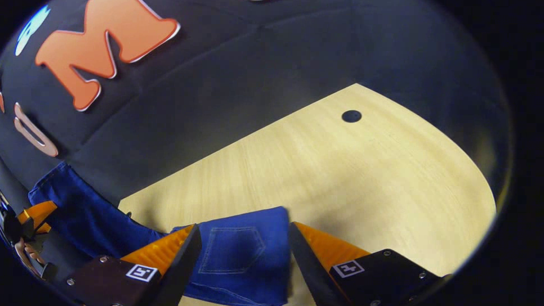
[INFO] farther item, the spot at column 254, row 171 vs the wooden table seen at column 328, row 167: the spot at column 254, row 171
[INFO] the spot at column 355, row 190 camera depth: 29 centimetres
[INFO] the spot at column 340, row 269 or the spot at column 299, row 258 farther away: the spot at column 299, row 258
[INFO] depth of the spot at column 283, row 198: 34 centimetres
[INFO] true distance the wooden table seen at column 328, row 167 to the spot at column 299, row 258: 26 centimetres
